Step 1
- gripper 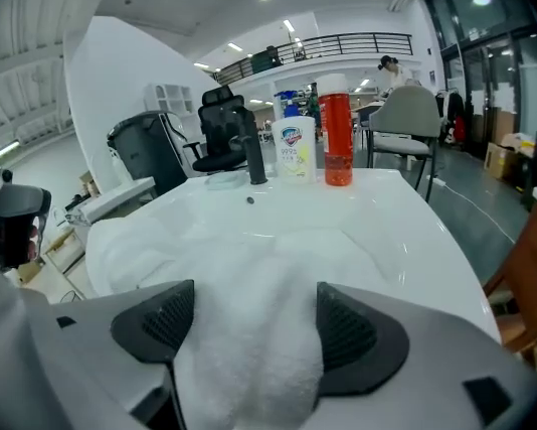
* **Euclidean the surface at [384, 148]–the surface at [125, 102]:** 313.9 cm.
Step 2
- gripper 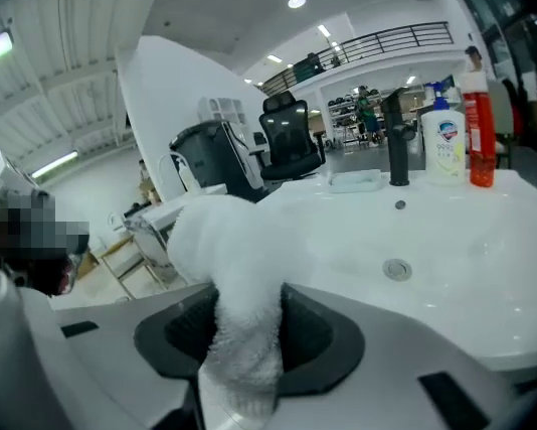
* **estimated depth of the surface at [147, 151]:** 115.9 cm.
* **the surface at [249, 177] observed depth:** 153.3 cm.
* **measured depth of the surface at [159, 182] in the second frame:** 128.9 cm.
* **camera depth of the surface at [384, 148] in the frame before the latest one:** 87.7 cm.
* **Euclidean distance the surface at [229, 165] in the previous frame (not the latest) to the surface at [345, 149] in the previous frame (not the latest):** 112.2 cm.
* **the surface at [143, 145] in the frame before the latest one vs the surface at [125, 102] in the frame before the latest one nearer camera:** The surface at [143, 145] in the frame before the latest one.
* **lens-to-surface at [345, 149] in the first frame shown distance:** 26.5 cm.
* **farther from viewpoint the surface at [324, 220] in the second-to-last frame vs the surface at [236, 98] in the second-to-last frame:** The surface at [236, 98] in the second-to-last frame.
